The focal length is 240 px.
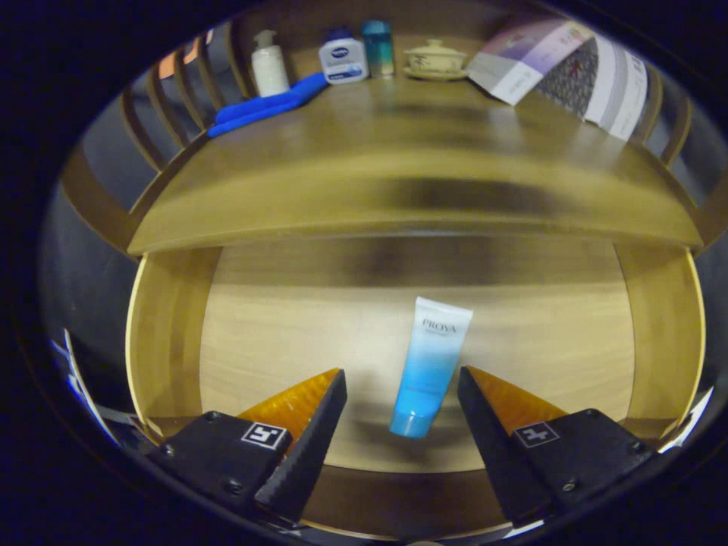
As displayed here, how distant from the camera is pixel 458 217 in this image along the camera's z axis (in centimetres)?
9.5

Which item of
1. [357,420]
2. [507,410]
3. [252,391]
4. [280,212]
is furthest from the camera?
[252,391]

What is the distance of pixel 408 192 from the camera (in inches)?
4.14

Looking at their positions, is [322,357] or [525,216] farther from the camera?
[322,357]

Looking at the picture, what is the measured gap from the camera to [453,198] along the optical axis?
0.325 feet

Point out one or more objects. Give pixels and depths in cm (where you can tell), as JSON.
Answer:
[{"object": "tube", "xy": [431, 368]}, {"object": "overhanging worktop", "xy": [399, 167], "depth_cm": 11.5}, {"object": "bottles", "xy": [343, 55]}, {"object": "printed sheets", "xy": [566, 68]}]

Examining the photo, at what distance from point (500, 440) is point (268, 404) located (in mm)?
101

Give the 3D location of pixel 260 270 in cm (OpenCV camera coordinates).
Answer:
(-11.0, -0.4, 24.2)

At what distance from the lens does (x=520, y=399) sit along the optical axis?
3.14 inches

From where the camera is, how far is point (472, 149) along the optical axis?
116 millimetres

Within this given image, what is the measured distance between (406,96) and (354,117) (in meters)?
0.074

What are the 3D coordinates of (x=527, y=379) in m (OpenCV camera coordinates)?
(0.125, 0.098, 0.143)

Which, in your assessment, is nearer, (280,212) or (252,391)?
(280,212)

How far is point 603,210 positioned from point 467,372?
137 millimetres

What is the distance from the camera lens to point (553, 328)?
0.503 feet

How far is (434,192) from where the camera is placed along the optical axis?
0.337 feet

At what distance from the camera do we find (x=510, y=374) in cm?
14.9

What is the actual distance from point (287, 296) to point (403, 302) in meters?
0.108
